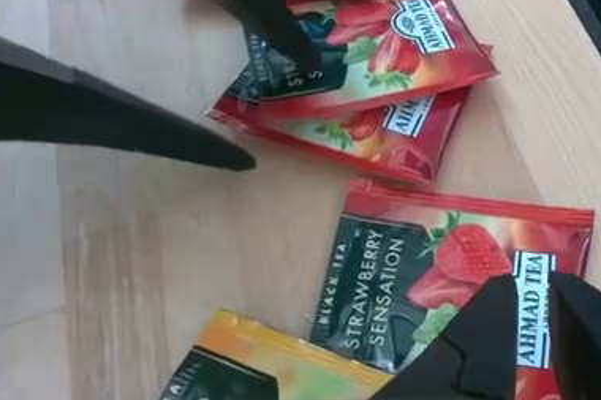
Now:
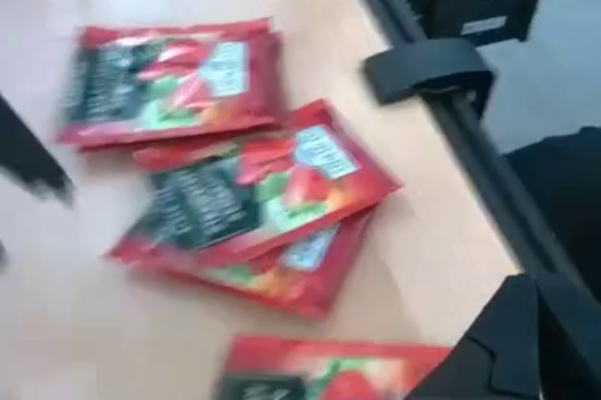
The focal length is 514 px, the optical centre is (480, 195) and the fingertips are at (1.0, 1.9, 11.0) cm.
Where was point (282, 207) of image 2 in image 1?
[366, 73]
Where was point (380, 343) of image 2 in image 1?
[500, 202]
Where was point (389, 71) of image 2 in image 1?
out of view
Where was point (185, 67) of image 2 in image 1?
out of view
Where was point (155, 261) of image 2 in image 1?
[253, 117]
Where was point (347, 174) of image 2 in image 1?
[441, 50]
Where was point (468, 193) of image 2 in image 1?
[593, 63]
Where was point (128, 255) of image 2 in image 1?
[229, 105]
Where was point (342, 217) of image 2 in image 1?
[431, 93]
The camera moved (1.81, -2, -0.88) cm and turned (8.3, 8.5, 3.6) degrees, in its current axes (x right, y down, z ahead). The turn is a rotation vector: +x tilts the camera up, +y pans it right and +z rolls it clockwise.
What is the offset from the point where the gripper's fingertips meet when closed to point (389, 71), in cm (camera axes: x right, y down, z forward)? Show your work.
Match in image 1: out of view, so can't triangulate
Depth ≈ 23.0 cm
Right of the camera = (x - centre x) · depth / focal length = (389 - 480) · 23.0 / 514 = -4.1 cm
Down from the camera = (y - centre y) · depth / focal length = (71 - 195) · 23.0 / 514 = -5.5 cm
Offset = (right, down, depth) - fingertips = (-4.1, -5.5, 23.0) - (1.0, 1.9, 11.0) = (-5.1, -7.4, 12.0) cm
Between the fingers? no
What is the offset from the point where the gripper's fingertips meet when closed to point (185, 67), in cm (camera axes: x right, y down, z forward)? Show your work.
Match in image 1: out of view, so can't triangulate
Depth ≈ 20.8 cm
Right of the camera ≈ -12.1 cm
Down from the camera ≈ -5.3 cm
Offset = (right, down, depth) - fingertips = (-12.1, -5.3, 20.8) - (1.0, 1.9, 11.0) = (-13.1, -7.2, 9.8) cm
Between the fingers? no
